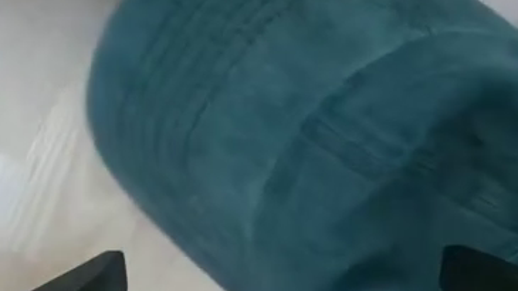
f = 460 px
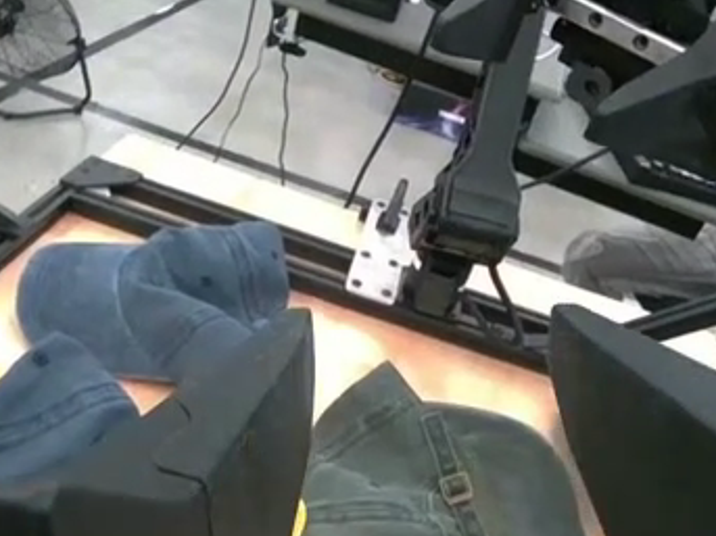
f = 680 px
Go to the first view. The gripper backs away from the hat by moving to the left.
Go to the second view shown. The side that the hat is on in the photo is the left.
